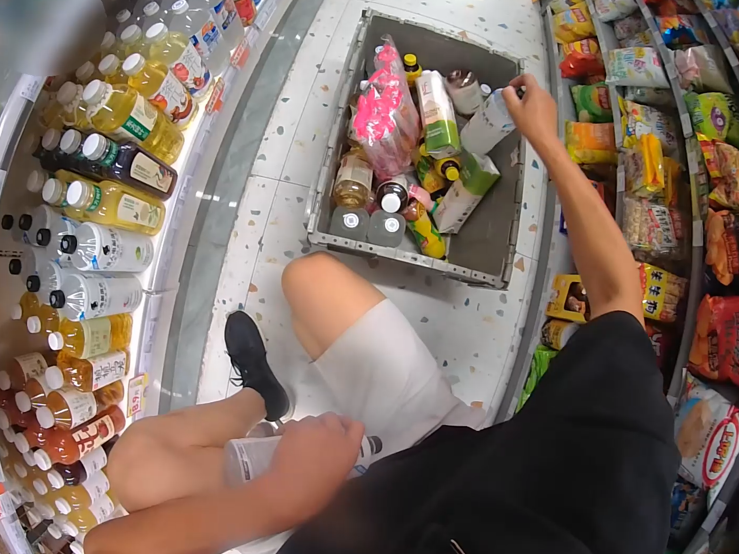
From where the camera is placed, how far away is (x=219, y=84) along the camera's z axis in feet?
1.856

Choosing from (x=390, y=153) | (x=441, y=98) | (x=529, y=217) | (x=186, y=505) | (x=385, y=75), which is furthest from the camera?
(x=529, y=217)

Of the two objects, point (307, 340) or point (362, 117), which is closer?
point (362, 117)

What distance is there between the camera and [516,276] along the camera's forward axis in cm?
93.1

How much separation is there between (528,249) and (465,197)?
13.69 inches

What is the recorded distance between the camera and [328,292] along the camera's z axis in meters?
0.570

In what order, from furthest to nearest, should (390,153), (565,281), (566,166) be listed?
(565,281) > (390,153) > (566,166)

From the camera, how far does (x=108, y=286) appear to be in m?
0.435

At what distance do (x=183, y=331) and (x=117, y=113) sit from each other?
0.633m

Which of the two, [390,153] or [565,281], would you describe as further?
[565,281]

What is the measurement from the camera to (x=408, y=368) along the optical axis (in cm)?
52.1

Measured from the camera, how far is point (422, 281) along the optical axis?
88.7 centimetres

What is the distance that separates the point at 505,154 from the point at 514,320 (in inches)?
20.07

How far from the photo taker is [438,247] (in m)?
0.833

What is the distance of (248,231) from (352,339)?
0.489 meters

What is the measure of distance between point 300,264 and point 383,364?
0.241 m

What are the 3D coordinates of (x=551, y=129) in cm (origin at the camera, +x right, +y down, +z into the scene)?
(31.4, -25.0, 44.6)

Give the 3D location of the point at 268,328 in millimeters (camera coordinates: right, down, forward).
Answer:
(-275, 140, 845)

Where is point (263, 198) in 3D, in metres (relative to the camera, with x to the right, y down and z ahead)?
(-0.288, -0.218, 0.841)

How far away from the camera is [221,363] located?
831 mm

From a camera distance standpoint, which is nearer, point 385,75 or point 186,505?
point 186,505

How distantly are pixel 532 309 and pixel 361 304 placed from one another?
2.080 ft

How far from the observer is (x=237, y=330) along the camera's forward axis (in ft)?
2.625
